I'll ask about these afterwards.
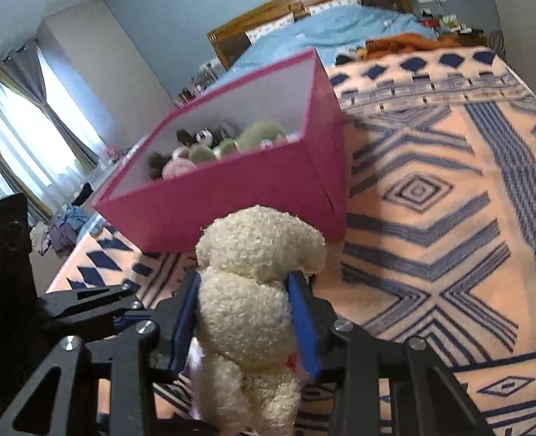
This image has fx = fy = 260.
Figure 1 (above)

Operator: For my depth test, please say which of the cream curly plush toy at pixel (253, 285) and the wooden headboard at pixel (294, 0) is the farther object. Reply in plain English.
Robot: The wooden headboard is the farther one.
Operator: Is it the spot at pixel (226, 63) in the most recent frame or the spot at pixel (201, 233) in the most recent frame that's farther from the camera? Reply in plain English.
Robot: Farther: the spot at pixel (226, 63) in the most recent frame
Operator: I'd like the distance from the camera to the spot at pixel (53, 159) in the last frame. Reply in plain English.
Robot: About 189.9 centimetres from the camera.
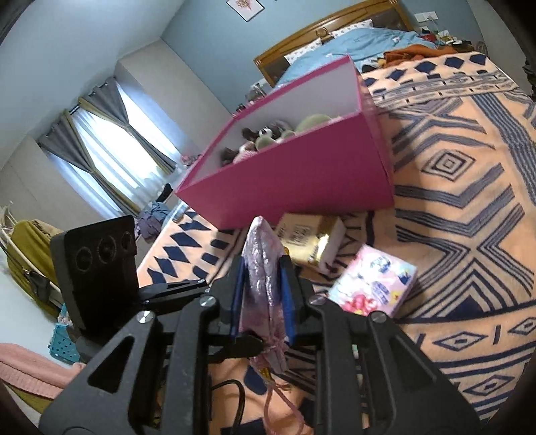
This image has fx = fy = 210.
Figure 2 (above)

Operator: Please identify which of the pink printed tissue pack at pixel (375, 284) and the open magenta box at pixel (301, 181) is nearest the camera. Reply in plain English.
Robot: The closer one is the pink printed tissue pack.
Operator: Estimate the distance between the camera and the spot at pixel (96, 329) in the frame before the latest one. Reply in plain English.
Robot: 11.9 centimetres, roughly.
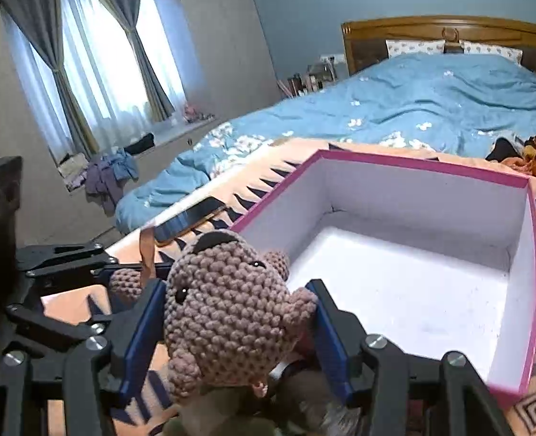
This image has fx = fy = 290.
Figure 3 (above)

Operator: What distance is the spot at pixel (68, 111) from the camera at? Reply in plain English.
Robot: 184.9 centimetres.
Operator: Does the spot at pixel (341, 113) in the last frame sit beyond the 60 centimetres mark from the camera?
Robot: yes
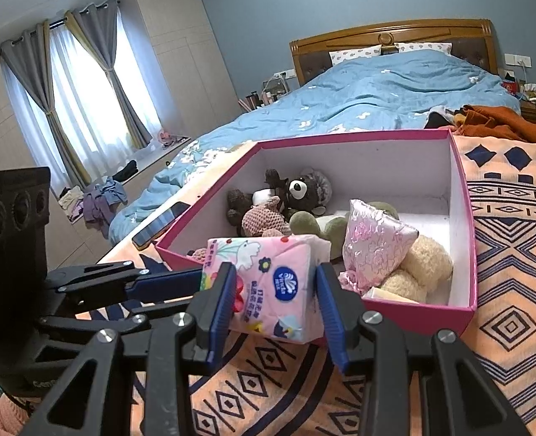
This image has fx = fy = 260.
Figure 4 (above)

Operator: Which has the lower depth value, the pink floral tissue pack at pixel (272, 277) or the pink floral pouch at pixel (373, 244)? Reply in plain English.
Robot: Looks like the pink floral tissue pack.
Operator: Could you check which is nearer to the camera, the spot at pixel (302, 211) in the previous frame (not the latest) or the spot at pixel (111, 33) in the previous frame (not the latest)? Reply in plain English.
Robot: The spot at pixel (302, 211) in the previous frame (not the latest) is closer to the camera.
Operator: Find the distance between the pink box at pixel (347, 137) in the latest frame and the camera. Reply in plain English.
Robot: The depth is 32.2 centimetres.
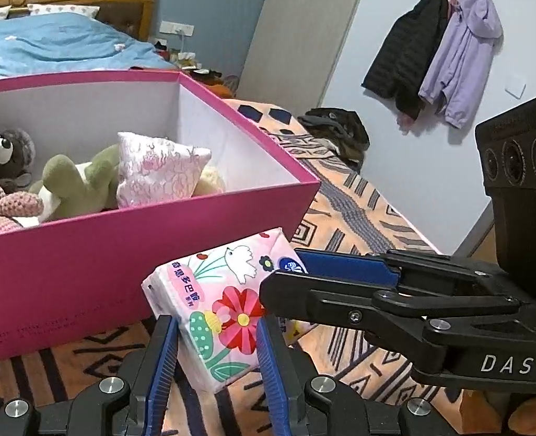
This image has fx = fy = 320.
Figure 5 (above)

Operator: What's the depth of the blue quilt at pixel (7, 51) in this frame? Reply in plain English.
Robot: It's about 86.9 centimetres away.
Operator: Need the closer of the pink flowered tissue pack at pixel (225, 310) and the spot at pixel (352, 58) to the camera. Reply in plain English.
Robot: The pink flowered tissue pack at pixel (225, 310).
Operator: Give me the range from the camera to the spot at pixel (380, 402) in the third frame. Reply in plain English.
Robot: Somewhere near 5.4 centimetres.
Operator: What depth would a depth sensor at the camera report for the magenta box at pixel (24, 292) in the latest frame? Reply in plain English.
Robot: 12.0 centimetres from the camera.
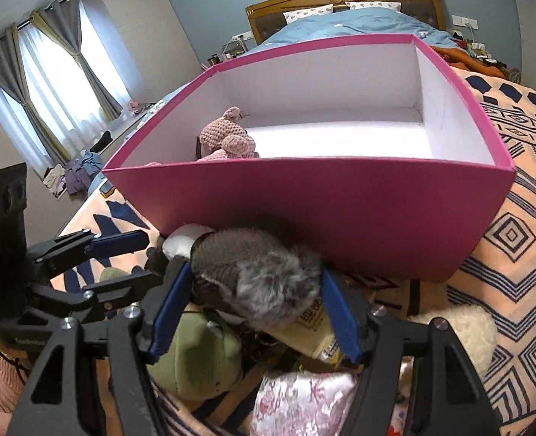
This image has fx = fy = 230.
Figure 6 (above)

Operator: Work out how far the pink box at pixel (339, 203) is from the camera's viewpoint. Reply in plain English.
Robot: I'd estimate 9.9 centimetres.
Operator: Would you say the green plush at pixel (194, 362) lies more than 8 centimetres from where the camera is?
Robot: yes
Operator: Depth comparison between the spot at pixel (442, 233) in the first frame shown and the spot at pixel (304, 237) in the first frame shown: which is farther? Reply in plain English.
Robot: The spot at pixel (442, 233) in the first frame shown, I'd say.
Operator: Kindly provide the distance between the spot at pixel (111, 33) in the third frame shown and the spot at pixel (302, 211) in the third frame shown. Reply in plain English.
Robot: Close to 265.1 centimetres.
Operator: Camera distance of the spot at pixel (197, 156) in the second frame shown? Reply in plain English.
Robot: 270.9 centimetres.
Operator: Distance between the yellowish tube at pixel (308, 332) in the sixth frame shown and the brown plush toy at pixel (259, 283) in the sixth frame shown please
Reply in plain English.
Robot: ~5.1 centimetres
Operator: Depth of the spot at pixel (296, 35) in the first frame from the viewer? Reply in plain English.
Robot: The camera is 140.8 centimetres from the spot at pixel (296, 35) in the first frame.
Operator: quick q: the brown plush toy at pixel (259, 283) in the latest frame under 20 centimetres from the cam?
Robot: yes
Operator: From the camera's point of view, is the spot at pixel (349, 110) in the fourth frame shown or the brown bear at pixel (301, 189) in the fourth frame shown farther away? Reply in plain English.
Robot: Probably the spot at pixel (349, 110) in the fourth frame shown.
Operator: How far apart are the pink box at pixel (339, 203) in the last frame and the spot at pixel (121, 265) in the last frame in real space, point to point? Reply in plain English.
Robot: Somewhere around 25.8 centimetres.
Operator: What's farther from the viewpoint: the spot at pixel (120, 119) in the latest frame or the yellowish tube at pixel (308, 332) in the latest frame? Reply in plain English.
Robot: The spot at pixel (120, 119) in the latest frame is the farther one.
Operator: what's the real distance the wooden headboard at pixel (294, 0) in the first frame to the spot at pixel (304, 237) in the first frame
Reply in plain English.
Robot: I'd say 220.6 centimetres.
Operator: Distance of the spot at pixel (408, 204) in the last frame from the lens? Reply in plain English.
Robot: About 8.4 centimetres from the camera.
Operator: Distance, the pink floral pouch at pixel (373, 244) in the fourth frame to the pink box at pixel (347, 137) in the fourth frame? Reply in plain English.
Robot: 17.2 centimetres
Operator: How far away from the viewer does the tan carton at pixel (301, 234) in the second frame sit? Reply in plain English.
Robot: 20.1 centimetres or so.
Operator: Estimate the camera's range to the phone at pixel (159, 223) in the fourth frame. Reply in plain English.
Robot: The depth is 53.0 centimetres.
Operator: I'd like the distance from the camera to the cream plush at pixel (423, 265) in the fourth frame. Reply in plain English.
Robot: About 19.3 centimetres.
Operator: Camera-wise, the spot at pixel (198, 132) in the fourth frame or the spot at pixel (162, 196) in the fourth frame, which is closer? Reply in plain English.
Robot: That's the spot at pixel (162, 196) in the fourth frame.
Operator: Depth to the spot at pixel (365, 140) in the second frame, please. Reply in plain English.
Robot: Looks like 13.4 centimetres.
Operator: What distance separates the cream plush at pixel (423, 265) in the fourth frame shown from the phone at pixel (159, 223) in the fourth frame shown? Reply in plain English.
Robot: Straight line: 50.4 centimetres.
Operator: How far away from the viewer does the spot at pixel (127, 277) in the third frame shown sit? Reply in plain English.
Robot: Estimated at 16.2 centimetres.
